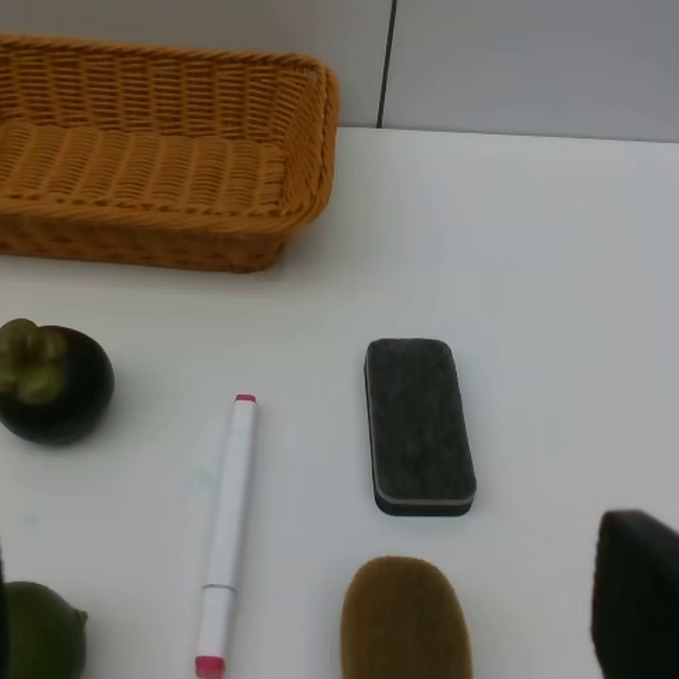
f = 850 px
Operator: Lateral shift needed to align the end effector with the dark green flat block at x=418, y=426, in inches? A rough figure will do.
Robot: Right: 3 inches
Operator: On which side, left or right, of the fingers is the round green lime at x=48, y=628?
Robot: Left
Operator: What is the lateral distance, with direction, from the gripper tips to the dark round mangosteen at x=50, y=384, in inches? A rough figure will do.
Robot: Left: 4 inches
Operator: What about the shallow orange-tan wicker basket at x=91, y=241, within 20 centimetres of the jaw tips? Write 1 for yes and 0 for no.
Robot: 0
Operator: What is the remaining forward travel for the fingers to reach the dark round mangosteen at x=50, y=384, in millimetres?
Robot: 280 millimetres
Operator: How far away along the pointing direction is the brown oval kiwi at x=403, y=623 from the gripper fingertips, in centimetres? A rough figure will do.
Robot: 18 centimetres
